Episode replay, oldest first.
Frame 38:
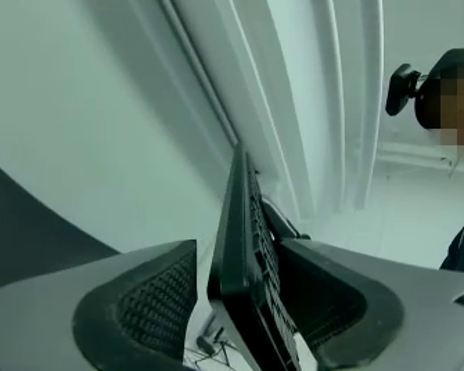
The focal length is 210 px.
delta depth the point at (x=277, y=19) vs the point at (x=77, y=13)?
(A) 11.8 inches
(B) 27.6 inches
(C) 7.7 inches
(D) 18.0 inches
(A)
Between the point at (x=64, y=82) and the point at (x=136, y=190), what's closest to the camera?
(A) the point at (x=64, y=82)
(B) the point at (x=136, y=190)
(A)
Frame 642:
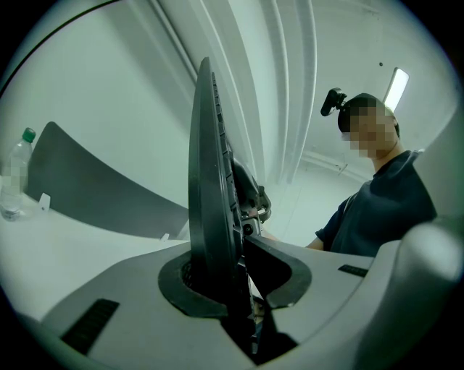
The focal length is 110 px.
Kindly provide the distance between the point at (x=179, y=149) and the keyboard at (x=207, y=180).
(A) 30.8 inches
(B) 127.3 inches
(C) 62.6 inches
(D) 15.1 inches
(A)
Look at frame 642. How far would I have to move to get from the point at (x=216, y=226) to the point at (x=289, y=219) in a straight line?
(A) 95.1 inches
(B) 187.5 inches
(A)
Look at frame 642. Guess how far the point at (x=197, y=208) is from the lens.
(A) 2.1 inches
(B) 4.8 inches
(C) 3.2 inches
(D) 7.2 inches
(C)
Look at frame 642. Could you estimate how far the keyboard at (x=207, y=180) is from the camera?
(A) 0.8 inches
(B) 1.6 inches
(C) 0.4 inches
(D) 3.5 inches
(D)
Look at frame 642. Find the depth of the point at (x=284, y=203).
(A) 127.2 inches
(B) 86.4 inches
(B)
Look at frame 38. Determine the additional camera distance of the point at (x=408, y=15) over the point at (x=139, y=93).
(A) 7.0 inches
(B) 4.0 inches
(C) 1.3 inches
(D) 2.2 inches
(A)
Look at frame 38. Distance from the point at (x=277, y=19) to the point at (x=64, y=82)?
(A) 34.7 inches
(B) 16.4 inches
(A)
